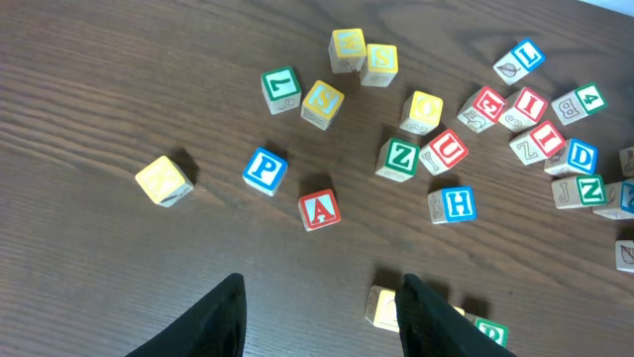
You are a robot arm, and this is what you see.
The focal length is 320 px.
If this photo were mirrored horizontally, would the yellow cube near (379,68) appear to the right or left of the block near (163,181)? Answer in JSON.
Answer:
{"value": "left"}
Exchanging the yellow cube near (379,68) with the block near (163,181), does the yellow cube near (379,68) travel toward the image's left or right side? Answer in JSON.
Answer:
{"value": "left"}
